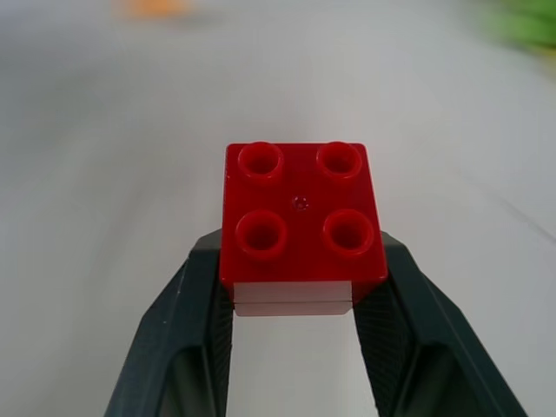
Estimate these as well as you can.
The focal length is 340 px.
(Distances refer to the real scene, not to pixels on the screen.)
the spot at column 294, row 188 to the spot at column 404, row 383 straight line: 43 millimeters
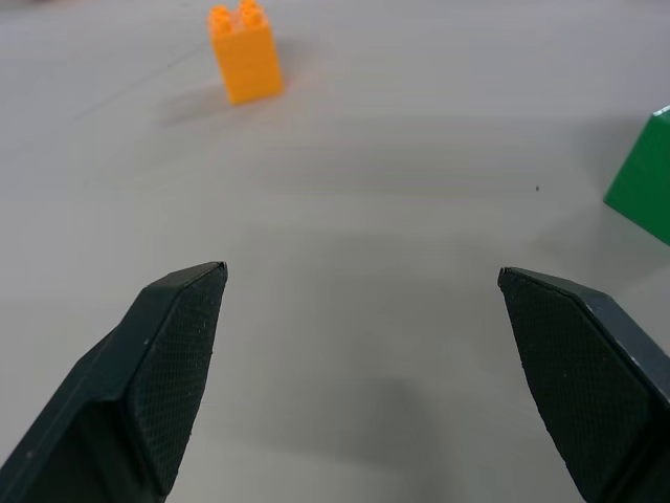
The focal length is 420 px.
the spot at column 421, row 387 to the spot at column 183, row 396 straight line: 71 millimeters
